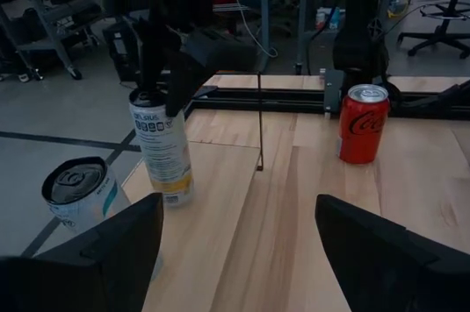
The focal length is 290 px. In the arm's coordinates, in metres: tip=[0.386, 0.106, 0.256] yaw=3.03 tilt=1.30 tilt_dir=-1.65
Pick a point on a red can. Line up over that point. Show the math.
Red can: pixel (365, 109)
Where the gripper would land: below the image
Gap right in the image: about 0.183 m
Gap up in the image: about 0.299 m
Image right, in the arm's axes = (cos(yaw), sin(yaw)) = (cos(3.03), sin(3.03)) = (-0.994, 0.111)
Image up, in the arm's axes = (-sin(yaw), cos(yaw)) = (-0.111, -0.994)
Move = gap right * image right + gap up * image up = 0.183 * (-0.994, 0.111) + 0.299 * (-0.111, -0.994) = (-0.215, -0.277) m
Goal = tip + move = (0.386, 0.106) + (-0.215, -0.277) = (0.171, -0.171) m
Distance to move = sqrt((-0.215)^2 + (-0.277)^2) = 0.351 m
Lined up before the move (within 0.02 m)? 0.351 >= 0.02, so no
